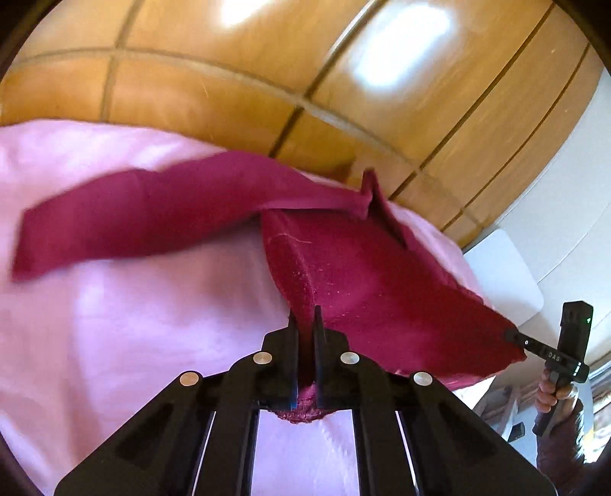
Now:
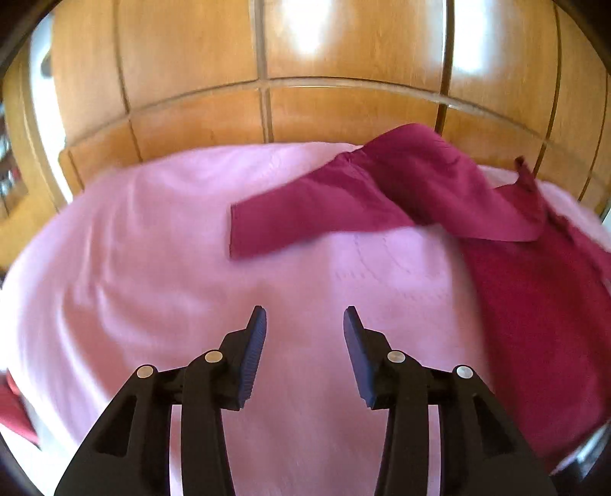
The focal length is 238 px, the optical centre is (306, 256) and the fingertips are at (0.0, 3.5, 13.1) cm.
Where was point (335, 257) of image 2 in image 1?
[81, 293]
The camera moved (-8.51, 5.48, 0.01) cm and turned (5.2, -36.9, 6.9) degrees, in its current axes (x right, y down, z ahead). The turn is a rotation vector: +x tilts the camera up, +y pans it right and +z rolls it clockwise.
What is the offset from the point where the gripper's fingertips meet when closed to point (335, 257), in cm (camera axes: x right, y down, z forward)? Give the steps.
In image 1: (81, 293)
Lens distortion: too large to triangulate
Estimated depth ≈ 20.9 cm
Right of the camera = (x − centre x) × depth / focal length = (335 − 306) × 20.9 / 238 = 2.5 cm
Down from the camera = (y − centre y) × depth / focal length = (257 − 256) × 20.9 / 238 = 0.1 cm
From the fingertips = (right, down, depth) − fingertips = (2.5, 0.1, 20.9) − (0.0, 3.5, 13.1) = (2.5, -3.4, 7.8) cm
Between the fingers? no
